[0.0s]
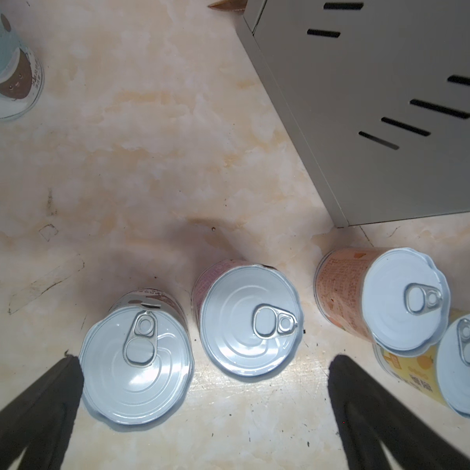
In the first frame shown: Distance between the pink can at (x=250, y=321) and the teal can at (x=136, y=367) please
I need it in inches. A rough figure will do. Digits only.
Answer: 3
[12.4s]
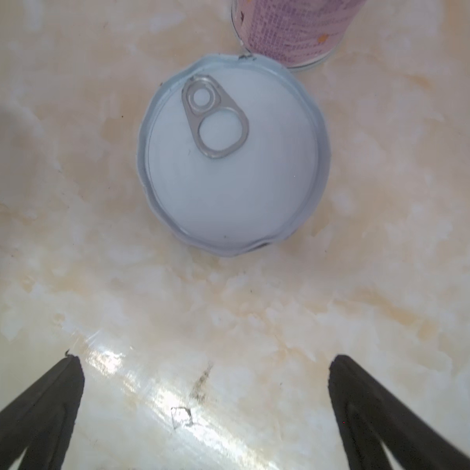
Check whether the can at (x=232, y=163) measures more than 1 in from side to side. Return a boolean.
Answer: True
